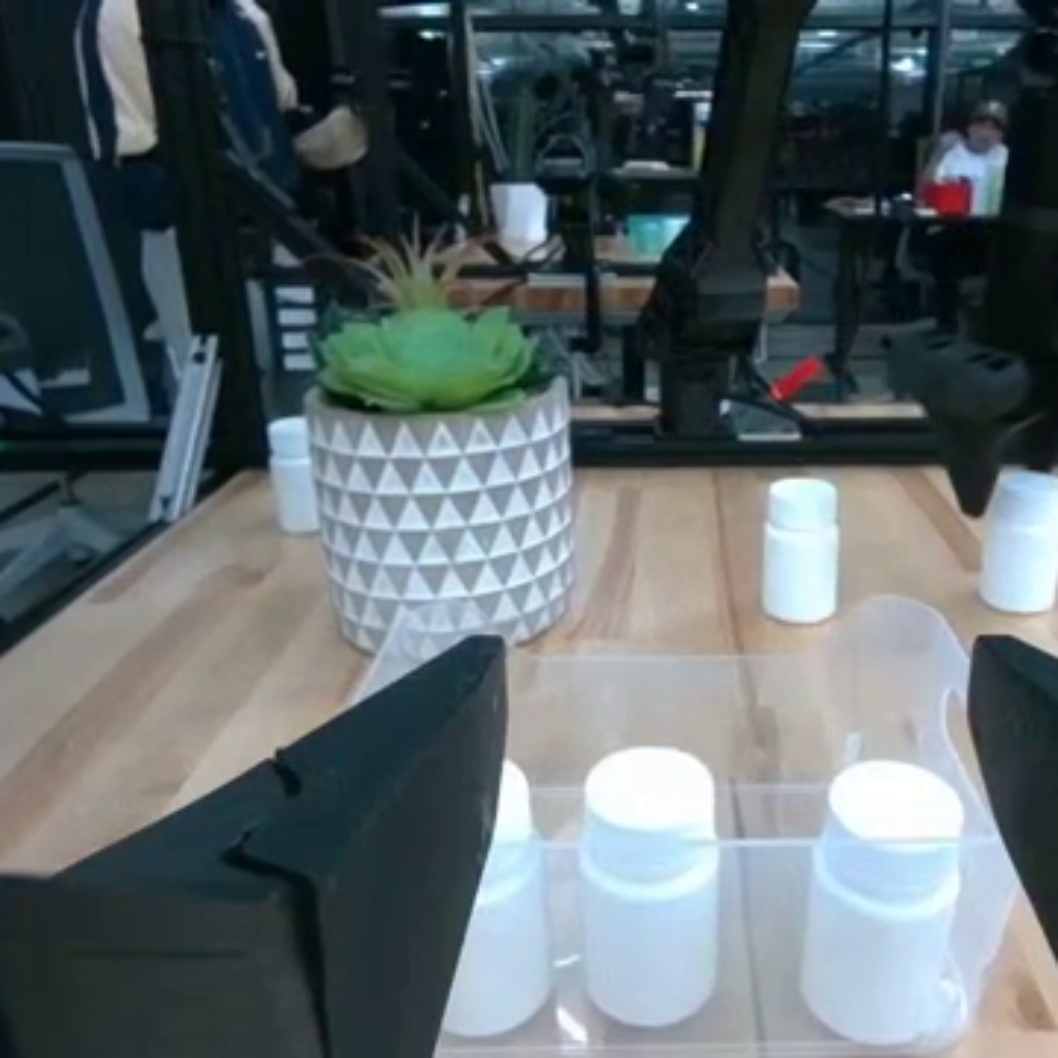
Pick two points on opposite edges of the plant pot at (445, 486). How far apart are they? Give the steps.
Real size ~ 12.1 cm
Edge pixels: (321, 522), (570, 510)
Size in pixels = sqrt((570 - 321)**2 + (522 - 510)**2) = 249 px
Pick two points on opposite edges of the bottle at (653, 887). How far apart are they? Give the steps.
Real size ~ 3.7 cm
Edge pixels: (583, 887), (718, 887)
Size in pixels = 718 - 583 = 135 px
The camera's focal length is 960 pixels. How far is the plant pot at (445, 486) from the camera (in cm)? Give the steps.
Distance = focal length * real size / size in pixels = 960 * 12.1 / 249 = 46.7 cm
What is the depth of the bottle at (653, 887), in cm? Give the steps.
Distance = focal length * real size / size in pixels = 960 * 3.7 / 135 = 26.3 cm
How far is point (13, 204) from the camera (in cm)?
208.9
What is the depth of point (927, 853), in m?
0.24
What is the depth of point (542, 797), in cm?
37.1
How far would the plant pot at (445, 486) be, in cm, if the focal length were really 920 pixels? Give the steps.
Distance = focal length * real size / size in pixels = 920 * 12.1 / 249 = 44.7 cm
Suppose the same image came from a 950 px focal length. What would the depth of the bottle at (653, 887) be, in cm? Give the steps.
Distance = focal length * real size / size in pixels = 950 * 3.7 / 135 = 26.0 cm
